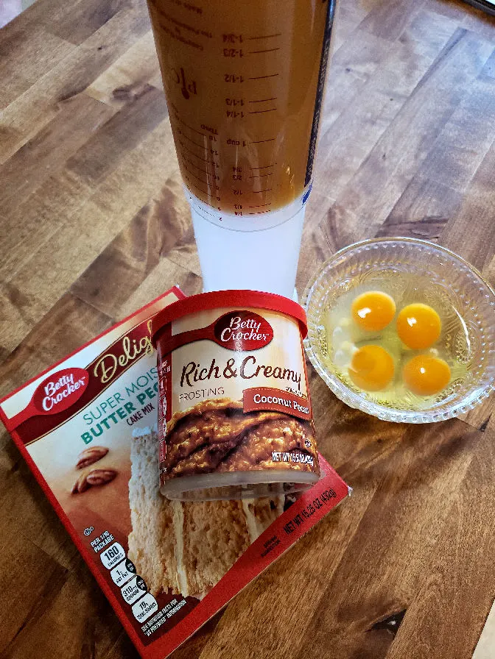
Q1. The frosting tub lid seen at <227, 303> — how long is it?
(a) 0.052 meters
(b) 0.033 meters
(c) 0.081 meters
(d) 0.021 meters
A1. (c) 0.081 meters

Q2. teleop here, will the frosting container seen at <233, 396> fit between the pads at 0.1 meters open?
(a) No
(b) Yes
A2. (b) Yes

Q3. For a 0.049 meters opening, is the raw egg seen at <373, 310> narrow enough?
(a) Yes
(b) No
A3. (a) Yes

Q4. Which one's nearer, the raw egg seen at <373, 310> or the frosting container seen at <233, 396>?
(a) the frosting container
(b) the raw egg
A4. (a) the frosting container

